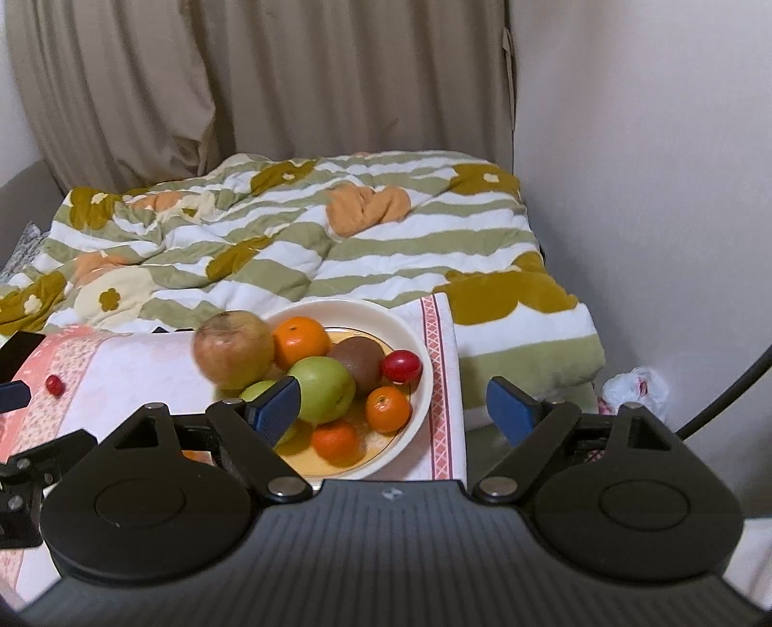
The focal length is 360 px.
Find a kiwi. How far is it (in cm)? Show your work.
Position in the image: (362, 357)
Edge pixels: (347, 337), (380, 382)
Size in the image = √((380 - 347)² + (382 - 337)²) = 56 px
True size ≈ 5.0 cm
Distance = focal length × true size / size in the image = 360 × 5.0 / 56 = 32.1 cm
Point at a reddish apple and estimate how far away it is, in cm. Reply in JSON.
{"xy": [234, 349], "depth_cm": 26.1}
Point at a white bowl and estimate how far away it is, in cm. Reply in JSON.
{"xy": [420, 347], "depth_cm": 31.7}
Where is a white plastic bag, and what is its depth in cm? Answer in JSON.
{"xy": [632, 390], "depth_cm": 55.5}
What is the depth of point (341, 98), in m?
1.215
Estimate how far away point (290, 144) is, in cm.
136.1
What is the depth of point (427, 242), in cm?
80.0
